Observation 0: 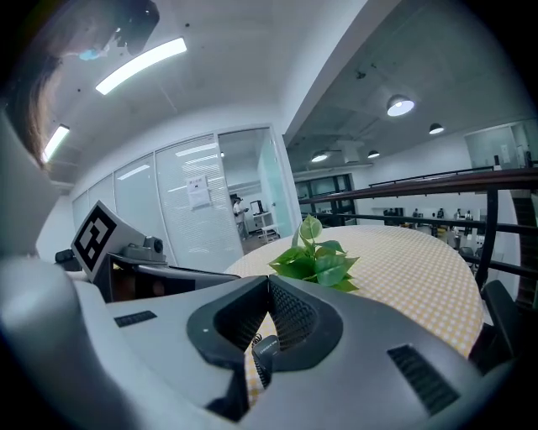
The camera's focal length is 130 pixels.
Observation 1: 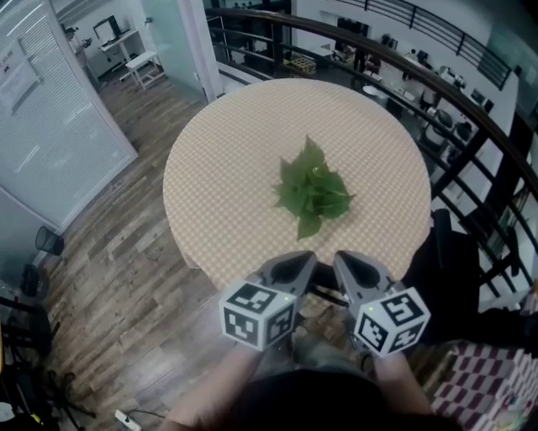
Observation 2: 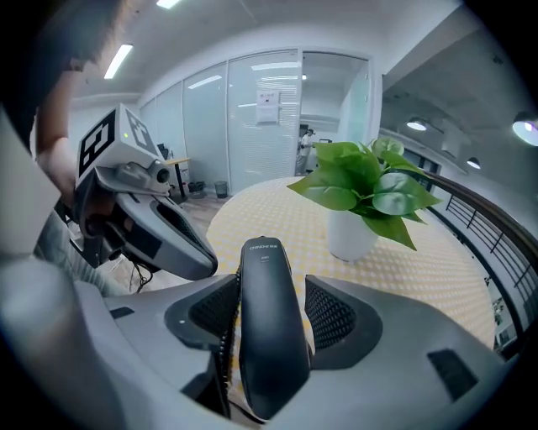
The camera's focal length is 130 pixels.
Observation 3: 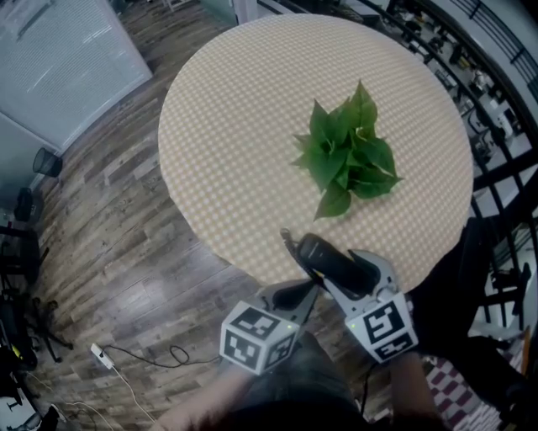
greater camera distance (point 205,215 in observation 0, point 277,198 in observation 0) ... Point 277,198 in observation 0
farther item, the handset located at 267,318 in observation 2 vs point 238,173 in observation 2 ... Point 238,173 in observation 2
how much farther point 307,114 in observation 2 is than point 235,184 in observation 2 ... 1.03 metres
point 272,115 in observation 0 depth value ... 1.81 metres
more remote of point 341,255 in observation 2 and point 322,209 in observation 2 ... Point 322,209 in observation 2
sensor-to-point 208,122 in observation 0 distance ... 1.64 metres
